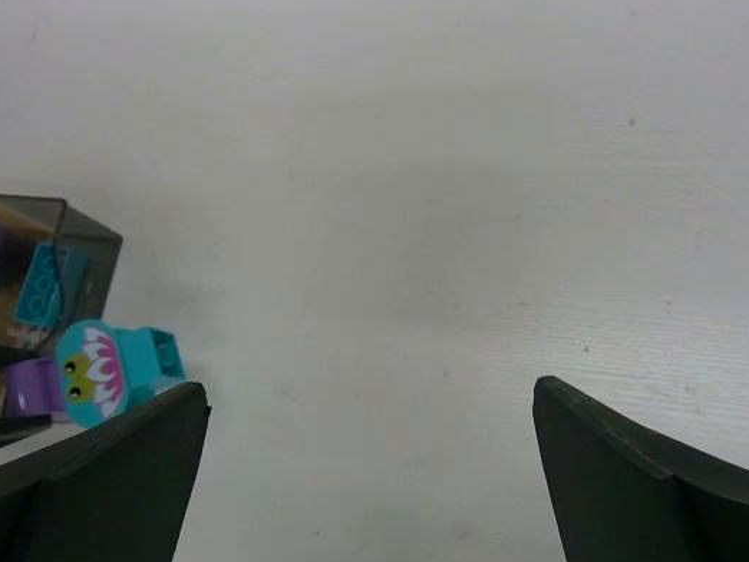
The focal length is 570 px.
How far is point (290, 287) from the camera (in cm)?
40.2
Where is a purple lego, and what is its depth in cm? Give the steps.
Location: (33, 382)
Edges: (33, 360), (35, 415)
Size in pixels = √((35 − 33)² + (415 − 360)²) = 55 px
Real size ≈ 3.0 cm
Distance from the camera = focal length × real size ÷ size in pixels = 570 × 3.0 ÷ 55 = 31.1 cm
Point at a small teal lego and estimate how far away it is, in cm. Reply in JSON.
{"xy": [114, 370], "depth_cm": 31.7}
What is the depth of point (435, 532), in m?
0.340
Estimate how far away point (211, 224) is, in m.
0.432
